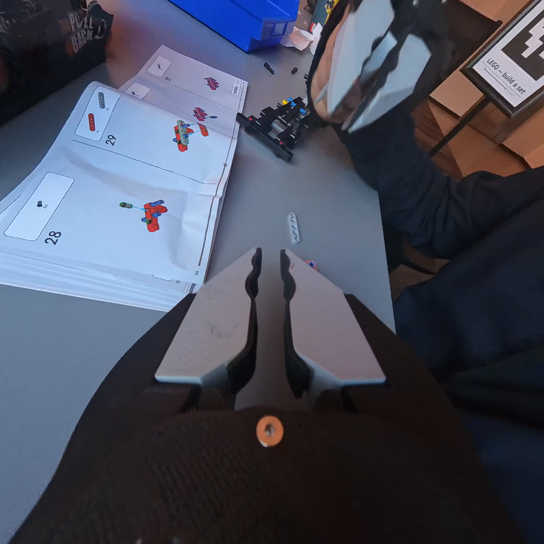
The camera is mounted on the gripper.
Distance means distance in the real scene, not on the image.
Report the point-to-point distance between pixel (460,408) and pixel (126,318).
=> about 27.9 centimeters
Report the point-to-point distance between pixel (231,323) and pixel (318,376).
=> about 3.4 centimeters
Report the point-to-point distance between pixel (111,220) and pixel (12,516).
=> about 15.4 centimeters
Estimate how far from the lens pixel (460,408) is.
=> about 20.1 centimeters
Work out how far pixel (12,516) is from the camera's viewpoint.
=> about 9.3 centimeters
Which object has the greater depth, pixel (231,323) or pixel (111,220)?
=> pixel (111,220)
